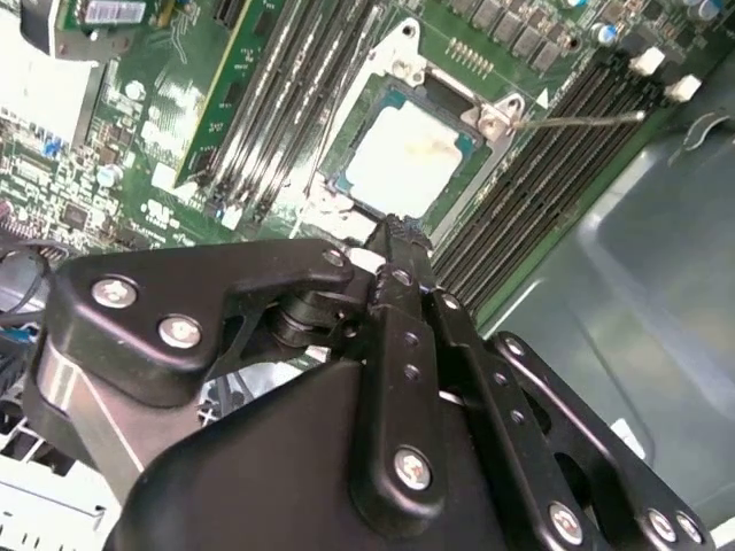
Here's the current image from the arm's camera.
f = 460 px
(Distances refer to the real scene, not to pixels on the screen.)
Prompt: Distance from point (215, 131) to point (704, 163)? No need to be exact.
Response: about 20 cm

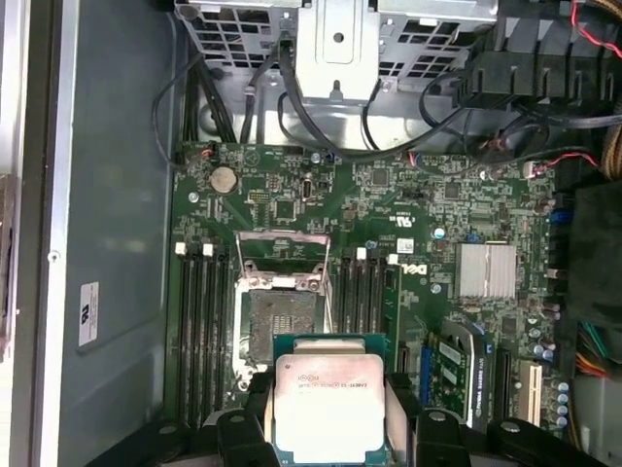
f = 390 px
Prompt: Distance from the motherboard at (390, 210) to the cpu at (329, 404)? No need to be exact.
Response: about 19 cm

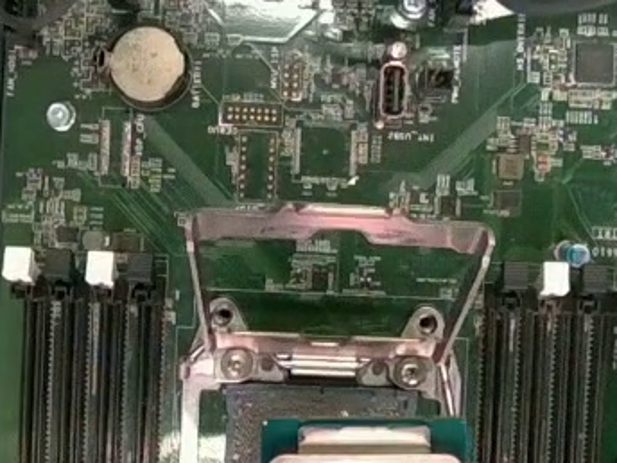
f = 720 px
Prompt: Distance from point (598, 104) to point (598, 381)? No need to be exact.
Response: about 8 cm

